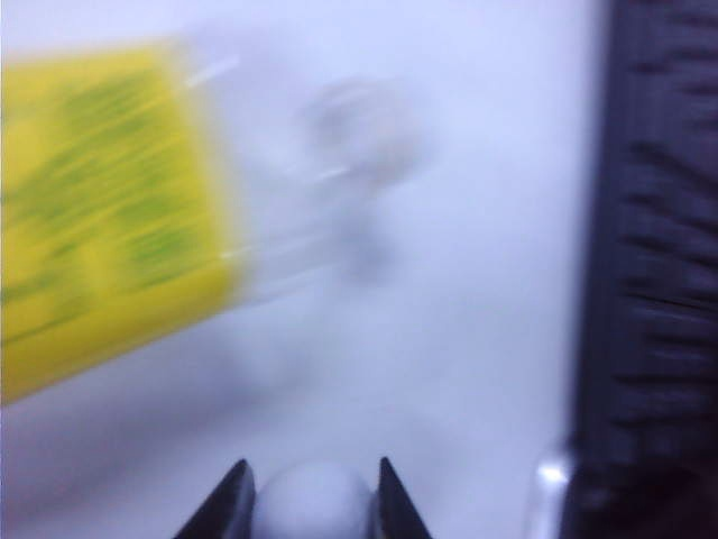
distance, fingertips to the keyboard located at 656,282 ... 205 millimeters
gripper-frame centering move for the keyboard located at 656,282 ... right by 141 millimeters / down by 48 millimeters
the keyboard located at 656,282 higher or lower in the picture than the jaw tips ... higher
